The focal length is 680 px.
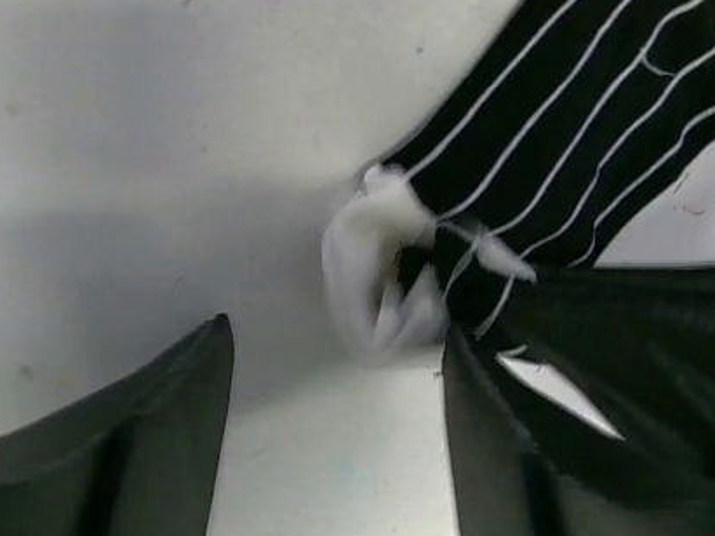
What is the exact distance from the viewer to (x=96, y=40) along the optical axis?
11.8 cm

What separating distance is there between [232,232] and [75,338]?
0.125 feet

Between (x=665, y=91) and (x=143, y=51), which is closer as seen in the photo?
(x=143, y=51)

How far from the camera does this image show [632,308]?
15.5 cm

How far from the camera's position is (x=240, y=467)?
173 millimetres

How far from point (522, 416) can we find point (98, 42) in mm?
94

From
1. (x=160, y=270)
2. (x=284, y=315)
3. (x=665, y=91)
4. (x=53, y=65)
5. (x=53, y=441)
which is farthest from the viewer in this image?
(x=665, y=91)

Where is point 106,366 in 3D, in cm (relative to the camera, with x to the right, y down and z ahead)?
(-5.2, 2.1, 14.3)

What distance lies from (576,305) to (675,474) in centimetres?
9.2

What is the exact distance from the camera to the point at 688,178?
0.227m

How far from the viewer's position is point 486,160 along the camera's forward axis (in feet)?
0.558

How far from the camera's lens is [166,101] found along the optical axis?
12.9cm

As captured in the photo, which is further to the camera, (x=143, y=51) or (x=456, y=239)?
(x=456, y=239)

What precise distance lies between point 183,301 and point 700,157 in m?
0.177

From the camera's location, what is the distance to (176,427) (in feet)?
0.331

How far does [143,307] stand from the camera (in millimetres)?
142

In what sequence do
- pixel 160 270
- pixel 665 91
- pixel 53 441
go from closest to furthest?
pixel 53 441 → pixel 160 270 → pixel 665 91

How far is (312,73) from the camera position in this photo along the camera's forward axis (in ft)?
0.466

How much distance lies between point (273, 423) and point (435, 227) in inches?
2.52

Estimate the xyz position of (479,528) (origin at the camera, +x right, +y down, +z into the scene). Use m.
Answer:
(0.017, 0.036, 0.095)

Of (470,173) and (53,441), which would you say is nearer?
(53,441)

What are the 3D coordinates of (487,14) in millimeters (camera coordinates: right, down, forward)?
(31, -60, 159)

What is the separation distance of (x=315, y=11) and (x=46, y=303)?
7.8 centimetres
